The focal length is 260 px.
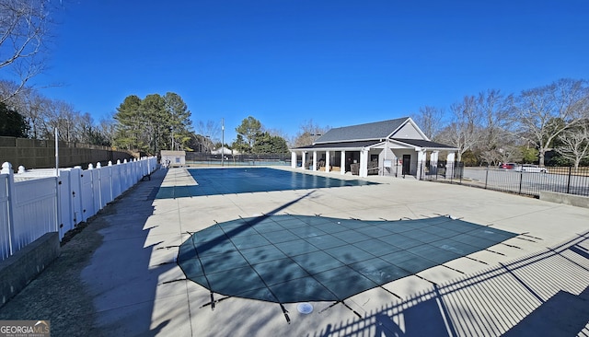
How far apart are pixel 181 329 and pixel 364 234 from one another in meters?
4.54

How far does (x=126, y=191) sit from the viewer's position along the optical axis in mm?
12438

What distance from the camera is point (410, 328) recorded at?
285 centimetres

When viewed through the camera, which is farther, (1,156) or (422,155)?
(422,155)

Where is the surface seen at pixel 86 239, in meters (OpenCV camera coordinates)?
(-4.47, 1.54, 5.53)

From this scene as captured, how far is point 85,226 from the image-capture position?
6.49 meters

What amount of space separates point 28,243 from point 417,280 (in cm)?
607

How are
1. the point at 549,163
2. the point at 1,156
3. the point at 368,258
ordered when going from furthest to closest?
the point at 549,163, the point at 1,156, the point at 368,258

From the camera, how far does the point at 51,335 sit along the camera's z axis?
2625 millimetres

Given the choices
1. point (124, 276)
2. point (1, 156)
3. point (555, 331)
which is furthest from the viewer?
point (1, 156)

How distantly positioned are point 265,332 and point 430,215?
24.3ft

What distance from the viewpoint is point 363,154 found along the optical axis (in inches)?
882

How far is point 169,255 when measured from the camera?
188 inches

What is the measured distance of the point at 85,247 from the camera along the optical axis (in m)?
5.11

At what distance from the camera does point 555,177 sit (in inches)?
946

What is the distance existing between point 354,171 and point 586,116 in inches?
1280

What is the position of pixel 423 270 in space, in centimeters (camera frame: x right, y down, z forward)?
(218, 172, 433)

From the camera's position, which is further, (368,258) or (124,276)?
(368,258)

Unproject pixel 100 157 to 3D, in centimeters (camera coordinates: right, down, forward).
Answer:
(-1300, -71, 1722)

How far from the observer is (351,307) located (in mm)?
3201

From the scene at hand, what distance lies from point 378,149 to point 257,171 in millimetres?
12726

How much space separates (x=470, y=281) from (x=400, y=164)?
2210 centimetres

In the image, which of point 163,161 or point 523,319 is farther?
point 163,161
